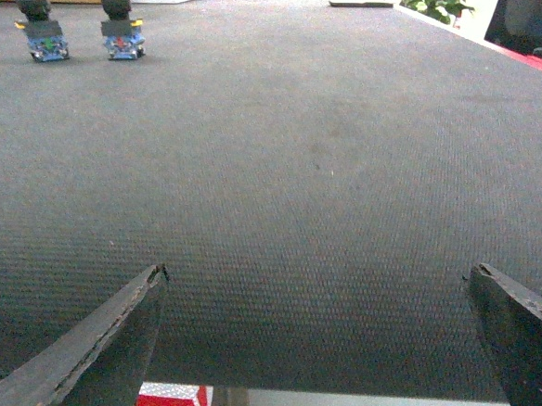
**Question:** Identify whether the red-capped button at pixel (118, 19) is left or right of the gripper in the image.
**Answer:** Left.

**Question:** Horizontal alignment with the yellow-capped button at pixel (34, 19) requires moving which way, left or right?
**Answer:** Left.

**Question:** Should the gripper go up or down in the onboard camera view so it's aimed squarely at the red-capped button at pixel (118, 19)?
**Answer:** Up.

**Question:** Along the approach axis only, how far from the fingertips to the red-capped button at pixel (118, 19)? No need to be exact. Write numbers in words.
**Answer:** Three hundred forty-eight millimetres.

